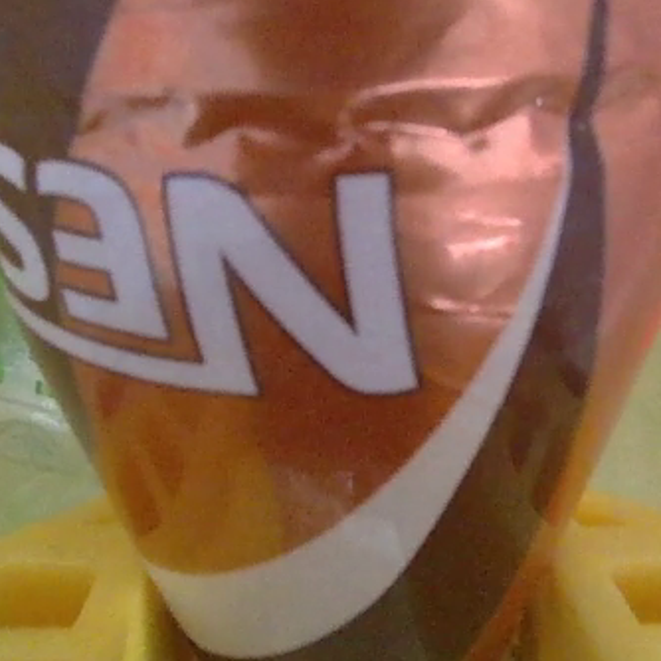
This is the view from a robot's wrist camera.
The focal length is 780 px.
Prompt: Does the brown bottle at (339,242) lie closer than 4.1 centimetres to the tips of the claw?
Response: no

